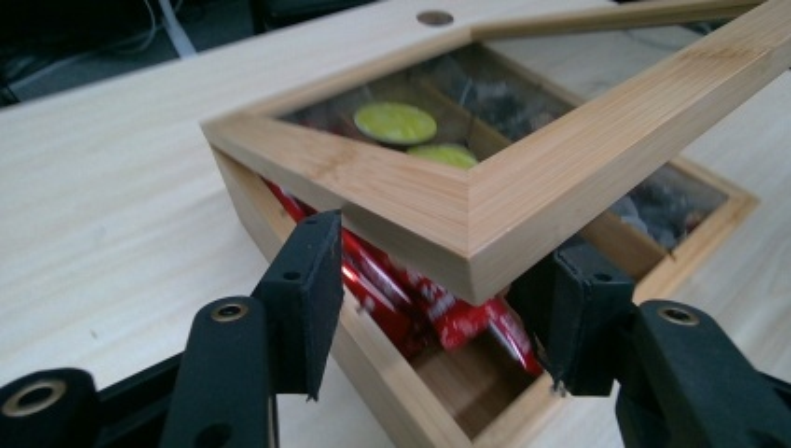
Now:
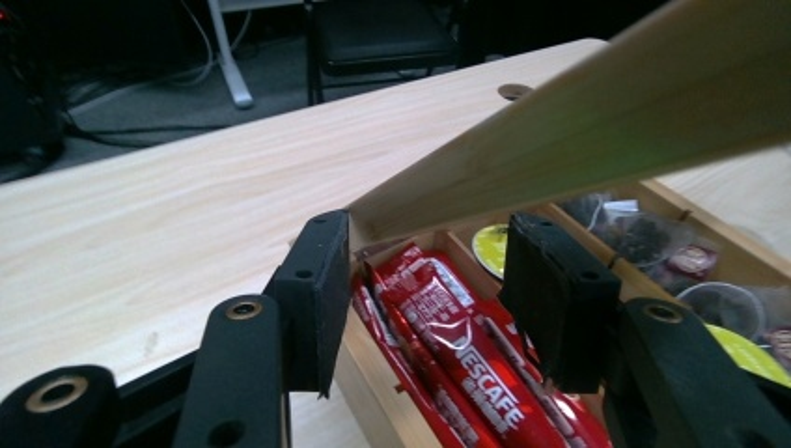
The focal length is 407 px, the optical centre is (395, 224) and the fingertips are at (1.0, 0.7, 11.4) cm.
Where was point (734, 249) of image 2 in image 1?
[571, 108]
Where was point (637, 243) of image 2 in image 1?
[499, 112]
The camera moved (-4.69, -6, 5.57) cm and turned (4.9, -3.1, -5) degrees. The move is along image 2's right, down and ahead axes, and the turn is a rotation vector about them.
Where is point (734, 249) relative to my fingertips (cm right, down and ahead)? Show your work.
In image 1: (571, 108)
Lens distortion: small
Without the rotation = (571, 108) rotated by (-4.9, 3.1, 5) degrees = (602, 159)
Disparity in x = 602 - 734 = -132 px
Pixels from centre = 602 - 395 = 207 px
Depth = (focal length * move right - pixels from centre * move ahead) / disparity = (407 * (-4.69) - 207 * 5.57) / (-132) = (-1908.83 - 1152.99) / (-132) = -3061.82 / (-132) = 23.2 cm
Right of the camera ≈ 19.6 cm
Down from the camera ≈ 1.4 cm
Offset = (right, down, depth) - fingertips = (19.6, 1.4, 23.2) - (1.0, 0.7, 11.4) = (18.6, 0.7, 11.8) cm
Between the fingers? no
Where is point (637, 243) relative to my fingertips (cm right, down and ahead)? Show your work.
In image 1: (499, 112)
Lens distortion: small
Without the rotation = (499, 112) rotated by (-4.9, 3.1, 5) degrees = (528, 158)
Disparity in x = 528 - 637 = -109 px
Pixels from centre = 528 - 395 = 133 px
Depth = (focal length * move right - pixels from centre * move ahead) / disparity = (407 * (-4.69) - 133 * 5.57) / (-109) = (-1908.83 - 740.81) / (-109) = -2649.64 / (-109) = 24.3 cm
Right of the camera ≈ 14.6 cm
Down from the camera ≈ 1.2 cm
Offset = (right, down, depth) - fingertips = (14.6, 1.2, 24.3) - (1.0, 0.7, 11.4) = (13.6, 0.5, 12.9) cm
Between the fingers? no
